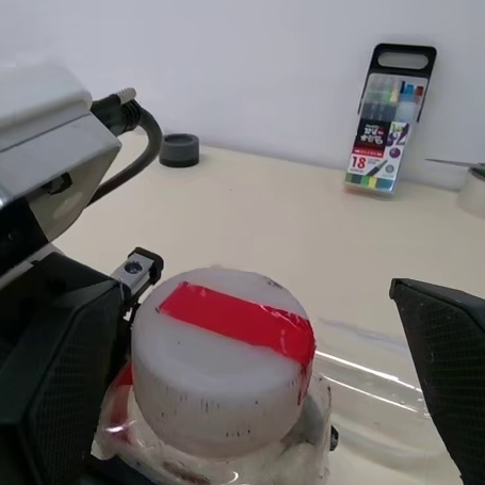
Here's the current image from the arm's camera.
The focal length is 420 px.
How wide does the pen pack measure? Use mm.
77 mm.
Okay, and how long is the pen pack? Use mm.
203 mm.
Say the depth of the pen pack. Use mm.
569 mm.
